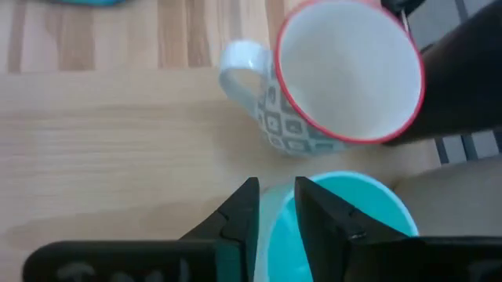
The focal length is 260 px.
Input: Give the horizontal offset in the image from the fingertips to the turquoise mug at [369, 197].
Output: I'd say 5.6 cm right.
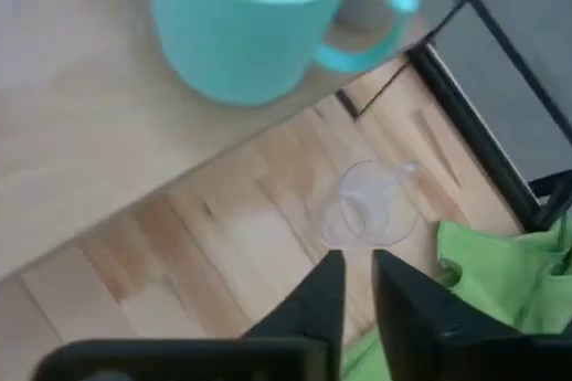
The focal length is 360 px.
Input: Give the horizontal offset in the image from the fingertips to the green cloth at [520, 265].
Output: I'd say 20.8 cm right.
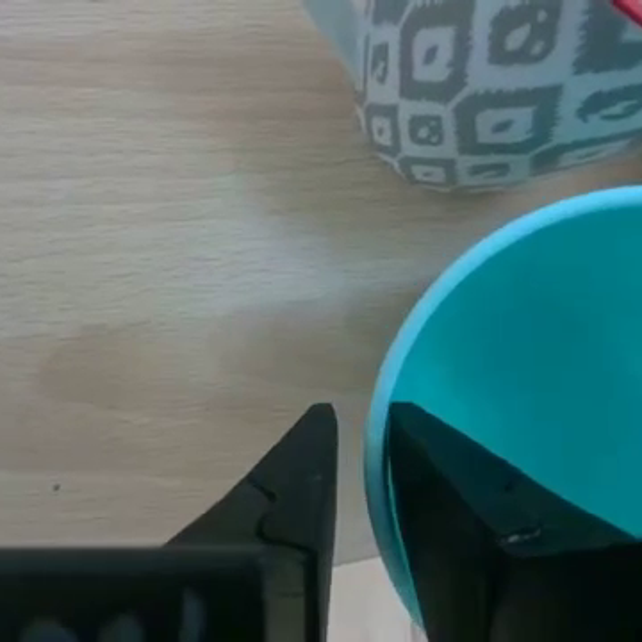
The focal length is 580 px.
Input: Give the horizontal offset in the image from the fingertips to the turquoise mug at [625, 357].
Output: I'd say 6.0 cm right.
